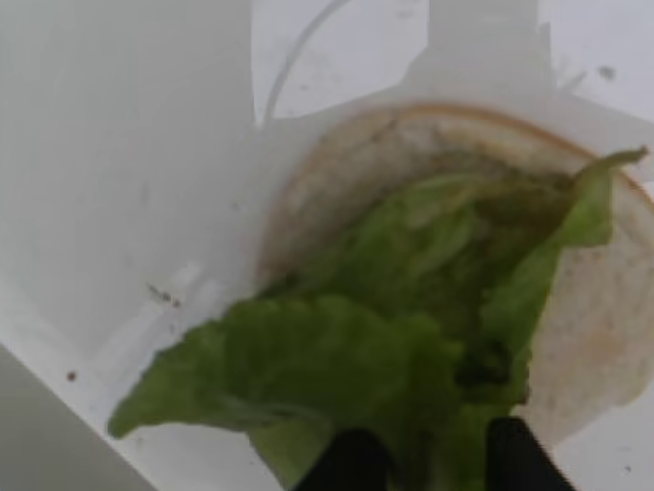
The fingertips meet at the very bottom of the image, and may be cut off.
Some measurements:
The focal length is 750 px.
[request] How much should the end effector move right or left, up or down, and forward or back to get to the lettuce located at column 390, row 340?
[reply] left by 7 mm; up by 24 mm; forward by 1 mm
